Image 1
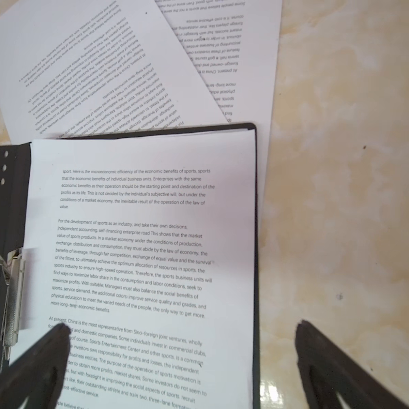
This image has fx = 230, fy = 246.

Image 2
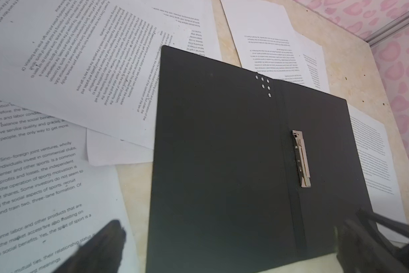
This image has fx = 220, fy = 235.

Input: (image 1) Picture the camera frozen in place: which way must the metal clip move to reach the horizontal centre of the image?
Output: Right.
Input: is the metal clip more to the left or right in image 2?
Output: Right.
